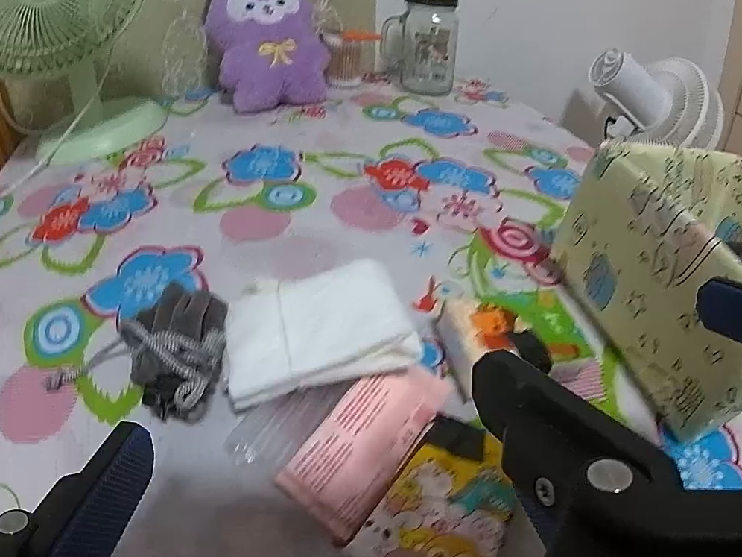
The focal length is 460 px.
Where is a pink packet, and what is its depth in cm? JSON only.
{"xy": [351, 459], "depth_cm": 18.0}
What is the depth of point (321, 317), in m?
0.211
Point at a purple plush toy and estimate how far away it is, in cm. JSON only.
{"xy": [276, 58], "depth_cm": 49.1}
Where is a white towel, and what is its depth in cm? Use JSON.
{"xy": [338, 324], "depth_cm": 20.6}
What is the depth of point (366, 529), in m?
0.150
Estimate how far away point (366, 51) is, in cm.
56.9
